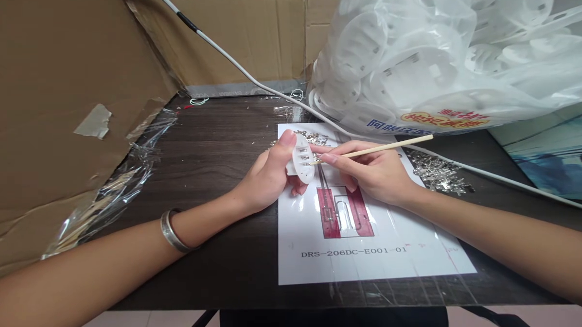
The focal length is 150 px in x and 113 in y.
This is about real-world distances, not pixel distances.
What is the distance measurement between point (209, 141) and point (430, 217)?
0.337m

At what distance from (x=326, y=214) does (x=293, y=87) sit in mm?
336

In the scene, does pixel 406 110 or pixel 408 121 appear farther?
pixel 408 121

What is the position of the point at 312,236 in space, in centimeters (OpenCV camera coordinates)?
(2.5, 11.5, 18.4)

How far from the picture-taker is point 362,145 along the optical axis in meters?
0.166

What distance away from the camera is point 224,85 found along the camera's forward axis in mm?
316

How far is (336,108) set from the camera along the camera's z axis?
0.228 meters

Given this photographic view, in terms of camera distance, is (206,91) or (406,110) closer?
(406,110)

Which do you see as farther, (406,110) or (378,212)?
(378,212)

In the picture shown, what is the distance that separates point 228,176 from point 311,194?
12.8cm

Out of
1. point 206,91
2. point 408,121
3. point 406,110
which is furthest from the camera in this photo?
point 206,91

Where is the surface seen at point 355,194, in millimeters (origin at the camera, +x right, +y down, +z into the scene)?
(89, 58, 210)

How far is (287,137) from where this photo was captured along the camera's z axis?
12.4cm

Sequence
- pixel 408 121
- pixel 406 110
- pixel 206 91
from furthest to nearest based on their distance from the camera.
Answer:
pixel 206 91, pixel 408 121, pixel 406 110

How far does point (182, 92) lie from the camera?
0.326 metres

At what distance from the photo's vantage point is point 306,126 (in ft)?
0.936

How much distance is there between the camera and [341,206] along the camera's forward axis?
0.202 m

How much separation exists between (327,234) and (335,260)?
0.033m

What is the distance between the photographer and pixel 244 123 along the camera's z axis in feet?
0.961

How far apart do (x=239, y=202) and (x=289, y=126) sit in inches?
7.94

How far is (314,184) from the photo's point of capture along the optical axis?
220 mm

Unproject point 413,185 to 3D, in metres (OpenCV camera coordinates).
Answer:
(0.132, 0.032, 0.163)

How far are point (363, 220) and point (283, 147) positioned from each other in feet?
0.539
